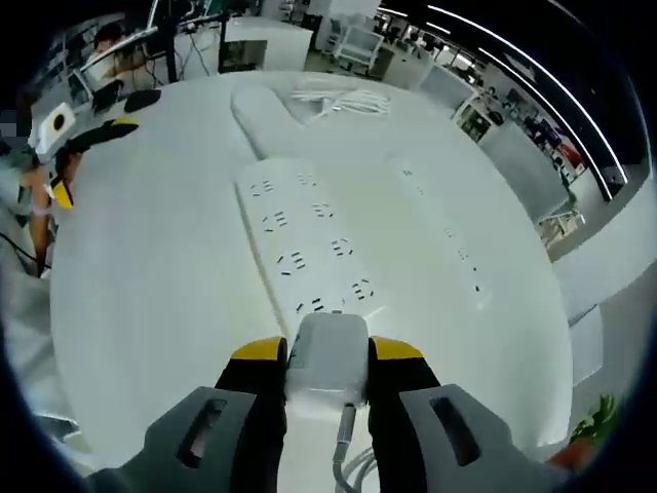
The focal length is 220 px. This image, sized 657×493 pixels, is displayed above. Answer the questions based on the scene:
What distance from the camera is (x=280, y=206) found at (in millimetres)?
204

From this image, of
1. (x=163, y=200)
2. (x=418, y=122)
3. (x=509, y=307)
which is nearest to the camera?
(x=163, y=200)

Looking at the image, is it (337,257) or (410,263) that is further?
(410,263)

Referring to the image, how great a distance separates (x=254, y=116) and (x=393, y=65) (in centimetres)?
279.2

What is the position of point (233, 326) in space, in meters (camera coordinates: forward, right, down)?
(0.180, -0.087, 0.074)

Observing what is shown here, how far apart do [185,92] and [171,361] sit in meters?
0.52

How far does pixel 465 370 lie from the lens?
0.20 metres

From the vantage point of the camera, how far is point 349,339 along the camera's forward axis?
9.4 cm

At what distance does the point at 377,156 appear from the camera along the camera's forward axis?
13.50 inches

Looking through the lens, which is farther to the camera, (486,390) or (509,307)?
(509,307)

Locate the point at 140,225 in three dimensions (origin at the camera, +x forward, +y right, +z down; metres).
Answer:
(0.187, -0.222, -0.025)

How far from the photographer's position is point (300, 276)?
178 millimetres

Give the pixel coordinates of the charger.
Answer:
(329,354)

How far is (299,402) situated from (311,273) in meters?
0.12

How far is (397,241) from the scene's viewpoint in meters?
0.26

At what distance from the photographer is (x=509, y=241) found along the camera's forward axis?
1.248 ft

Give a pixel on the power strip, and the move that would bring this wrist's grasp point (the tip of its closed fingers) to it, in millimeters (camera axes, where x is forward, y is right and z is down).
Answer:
(303, 252), offset (60, -32, -51)

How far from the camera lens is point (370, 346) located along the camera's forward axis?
9.7cm

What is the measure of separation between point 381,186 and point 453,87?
5.436 ft
